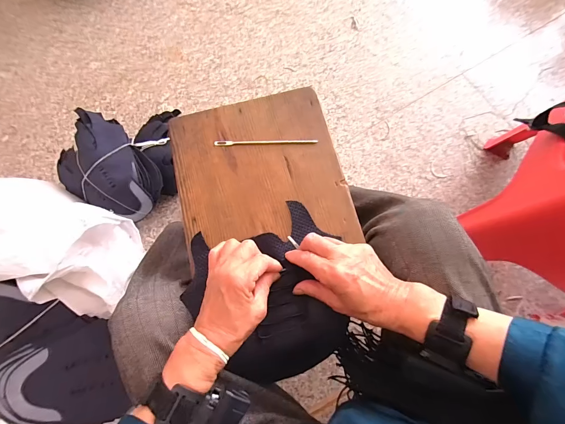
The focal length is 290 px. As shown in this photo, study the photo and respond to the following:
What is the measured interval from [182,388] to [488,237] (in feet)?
2.030

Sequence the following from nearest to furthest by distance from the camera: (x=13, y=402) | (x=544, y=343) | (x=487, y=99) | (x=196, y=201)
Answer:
(x=544, y=343) < (x=196, y=201) < (x=13, y=402) < (x=487, y=99)

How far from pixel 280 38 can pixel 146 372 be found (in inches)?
40.02

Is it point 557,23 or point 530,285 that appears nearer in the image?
point 530,285

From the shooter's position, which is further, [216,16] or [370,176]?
[216,16]

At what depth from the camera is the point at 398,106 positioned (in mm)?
901

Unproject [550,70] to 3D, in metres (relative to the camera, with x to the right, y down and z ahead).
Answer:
(0.870, -0.460, 0.941)

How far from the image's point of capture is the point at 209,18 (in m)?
1.001

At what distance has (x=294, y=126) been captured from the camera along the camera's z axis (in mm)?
429

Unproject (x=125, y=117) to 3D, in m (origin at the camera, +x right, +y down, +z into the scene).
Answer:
(-0.495, -0.297, 0.912)

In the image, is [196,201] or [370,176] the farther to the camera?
[370,176]

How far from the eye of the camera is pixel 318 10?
1001mm

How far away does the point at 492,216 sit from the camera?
57.8 centimetres

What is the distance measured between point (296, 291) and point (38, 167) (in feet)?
3.086

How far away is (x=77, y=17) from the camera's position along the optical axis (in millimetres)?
1008

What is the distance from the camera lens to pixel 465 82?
3.007 feet

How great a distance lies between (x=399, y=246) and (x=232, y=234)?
0.212m

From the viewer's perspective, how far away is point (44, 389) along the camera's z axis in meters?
0.566

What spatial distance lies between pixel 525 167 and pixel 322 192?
441 millimetres

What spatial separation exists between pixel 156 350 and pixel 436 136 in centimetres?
89.7

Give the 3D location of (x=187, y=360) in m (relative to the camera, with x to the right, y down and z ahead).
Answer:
(-0.093, 0.145, 0.283)

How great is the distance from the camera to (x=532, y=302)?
29.52 inches

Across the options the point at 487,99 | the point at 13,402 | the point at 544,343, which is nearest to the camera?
the point at 544,343
